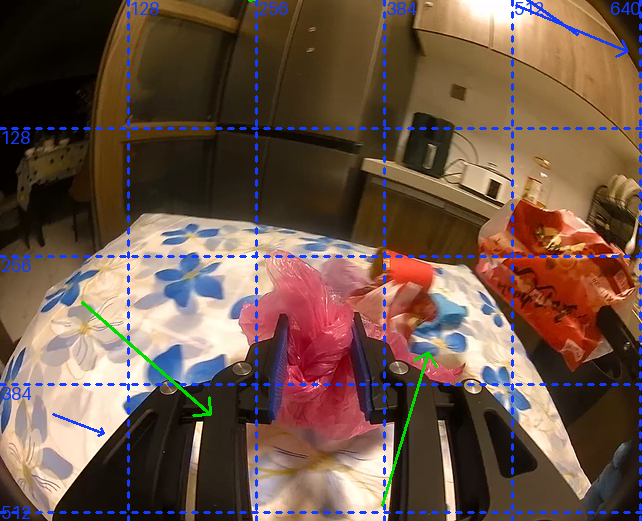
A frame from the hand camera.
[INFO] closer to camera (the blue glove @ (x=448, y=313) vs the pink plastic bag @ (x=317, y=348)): The pink plastic bag.
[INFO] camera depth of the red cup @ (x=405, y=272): 32.2cm.
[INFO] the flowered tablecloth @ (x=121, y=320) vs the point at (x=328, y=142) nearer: The flowered tablecloth @ (x=121, y=320).
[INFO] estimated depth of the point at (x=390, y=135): 106.0cm.
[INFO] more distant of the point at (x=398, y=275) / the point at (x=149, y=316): The point at (x=398, y=275).
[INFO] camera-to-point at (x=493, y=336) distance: 32.6cm.
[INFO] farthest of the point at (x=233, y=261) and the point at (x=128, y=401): The point at (x=233, y=261).
